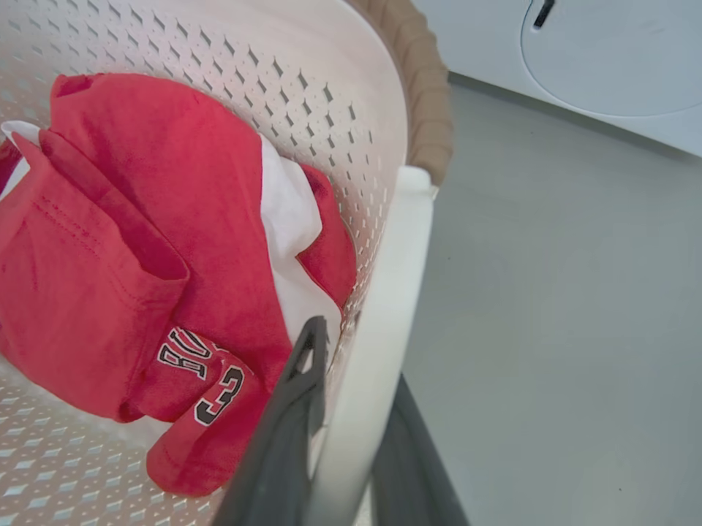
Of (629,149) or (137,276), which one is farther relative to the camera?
(629,149)

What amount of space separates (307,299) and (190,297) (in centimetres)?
5.6

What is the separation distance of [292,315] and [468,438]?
0.129 meters

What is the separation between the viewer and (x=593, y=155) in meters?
0.226

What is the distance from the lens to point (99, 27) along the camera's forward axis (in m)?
0.159

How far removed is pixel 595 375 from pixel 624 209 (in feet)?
0.332

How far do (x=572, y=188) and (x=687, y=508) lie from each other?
0.643 ft

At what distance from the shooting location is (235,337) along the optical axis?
172 mm

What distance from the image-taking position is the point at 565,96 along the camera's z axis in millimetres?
219

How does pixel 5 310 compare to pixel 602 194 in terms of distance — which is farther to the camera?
pixel 602 194

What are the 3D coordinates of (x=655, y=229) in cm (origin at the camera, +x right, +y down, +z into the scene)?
(18.3, -2.0, 21.9)

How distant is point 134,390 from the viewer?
6.55 inches

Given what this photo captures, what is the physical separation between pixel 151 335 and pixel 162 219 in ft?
0.183

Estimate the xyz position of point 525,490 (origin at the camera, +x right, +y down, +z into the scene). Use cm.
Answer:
(10.0, 13.1, 20.8)

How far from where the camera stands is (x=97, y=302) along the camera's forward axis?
153 mm

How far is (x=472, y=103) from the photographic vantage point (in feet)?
0.768

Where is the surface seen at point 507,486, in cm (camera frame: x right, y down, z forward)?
(9.0, 12.9, 20.9)

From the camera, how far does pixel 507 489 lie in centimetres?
20.9

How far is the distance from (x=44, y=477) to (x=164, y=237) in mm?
123

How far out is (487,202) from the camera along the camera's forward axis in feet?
0.748
